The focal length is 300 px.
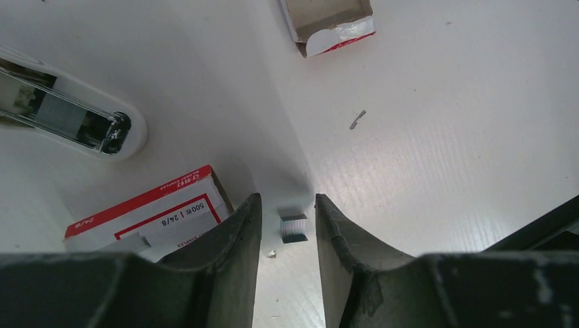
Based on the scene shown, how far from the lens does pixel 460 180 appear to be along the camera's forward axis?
0.175 metres

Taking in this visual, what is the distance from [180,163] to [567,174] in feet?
0.779

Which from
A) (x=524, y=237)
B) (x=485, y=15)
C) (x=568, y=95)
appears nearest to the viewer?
(x=485, y=15)

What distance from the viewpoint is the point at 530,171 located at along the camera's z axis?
184 millimetres

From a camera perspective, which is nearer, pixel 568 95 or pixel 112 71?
pixel 112 71

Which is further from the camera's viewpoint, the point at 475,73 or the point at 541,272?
the point at 475,73

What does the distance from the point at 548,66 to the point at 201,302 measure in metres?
0.221

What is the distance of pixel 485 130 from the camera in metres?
0.172

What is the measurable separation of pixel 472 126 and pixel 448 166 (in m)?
0.026

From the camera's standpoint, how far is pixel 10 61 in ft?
0.351

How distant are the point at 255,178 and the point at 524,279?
0.414 ft

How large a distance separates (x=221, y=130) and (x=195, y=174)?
0.080 ft

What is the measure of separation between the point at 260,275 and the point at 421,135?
11.7cm

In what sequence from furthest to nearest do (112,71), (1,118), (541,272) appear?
(112,71)
(1,118)
(541,272)

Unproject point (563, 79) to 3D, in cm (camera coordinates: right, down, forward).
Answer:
(16.3, -5.0, 17.5)

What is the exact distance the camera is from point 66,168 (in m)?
0.134

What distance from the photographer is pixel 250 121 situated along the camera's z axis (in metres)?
0.145

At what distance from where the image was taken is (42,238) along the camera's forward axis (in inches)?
5.41

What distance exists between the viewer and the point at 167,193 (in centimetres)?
13.0

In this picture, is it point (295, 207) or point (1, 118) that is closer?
point (1, 118)

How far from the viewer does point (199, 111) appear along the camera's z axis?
0.459 feet

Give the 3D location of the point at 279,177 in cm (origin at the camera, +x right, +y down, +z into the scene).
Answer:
(-0.5, 0.7, 15.3)

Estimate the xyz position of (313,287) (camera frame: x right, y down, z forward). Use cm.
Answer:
(1.3, 7.1, 17.0)
